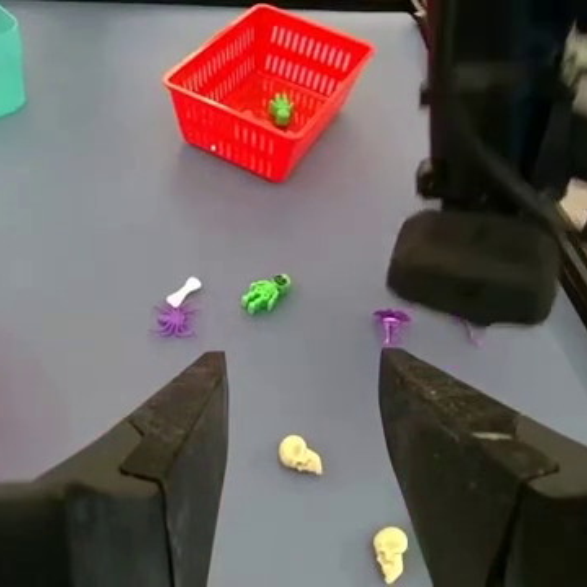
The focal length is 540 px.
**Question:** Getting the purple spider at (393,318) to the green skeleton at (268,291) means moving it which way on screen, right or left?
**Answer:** Left.

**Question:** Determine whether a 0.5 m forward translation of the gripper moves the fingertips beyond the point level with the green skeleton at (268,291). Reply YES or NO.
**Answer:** YES.

